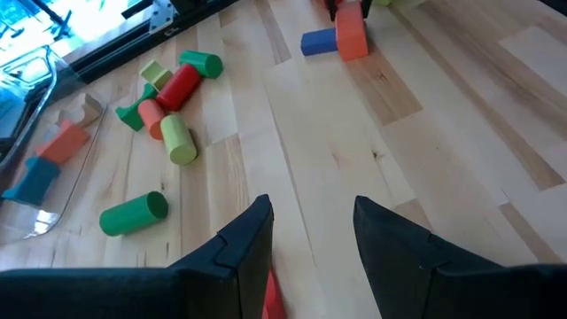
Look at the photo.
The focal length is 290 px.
1. longest dimension the green cylinder at 143,212
(A) 69.6 cm
(B) 6.8 cm
(C) 14.8 cm
(D) 32.1 cm
(B)
2. Do you know how wide the green cylinder at 143,212 is?
(A) 5.9 cm
(B) 3.0 cm
(B)
